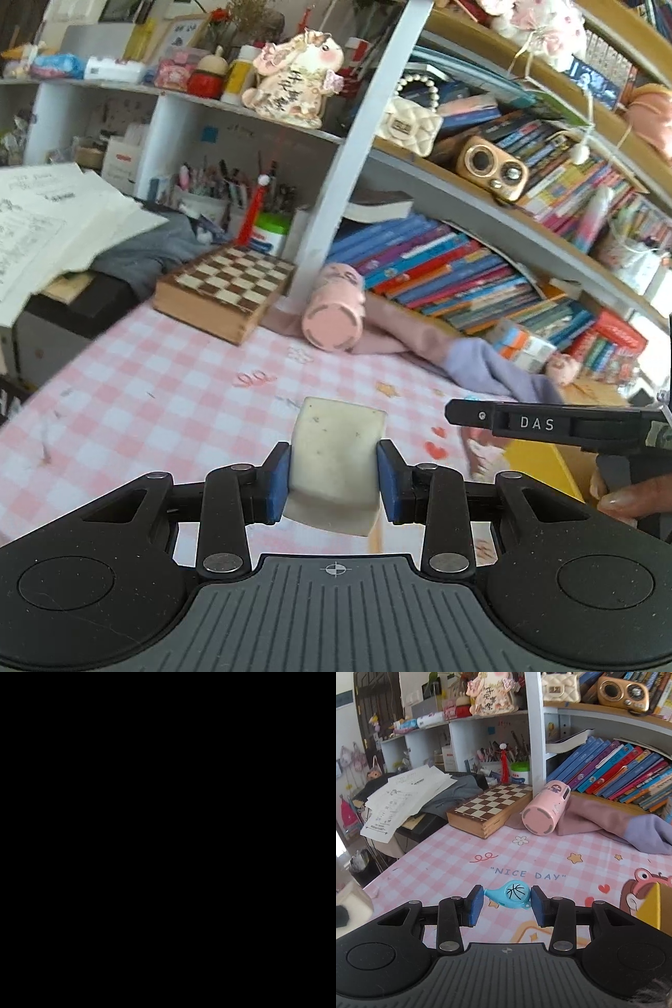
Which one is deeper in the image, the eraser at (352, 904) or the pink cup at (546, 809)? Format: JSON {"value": "pink cup"}
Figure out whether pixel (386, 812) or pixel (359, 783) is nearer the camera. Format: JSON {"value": "pixel (386, 812)"}
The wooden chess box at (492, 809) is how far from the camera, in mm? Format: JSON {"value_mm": 520}
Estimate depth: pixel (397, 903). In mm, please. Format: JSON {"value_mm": 343}
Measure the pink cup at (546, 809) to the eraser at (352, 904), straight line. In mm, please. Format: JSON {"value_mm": 401}
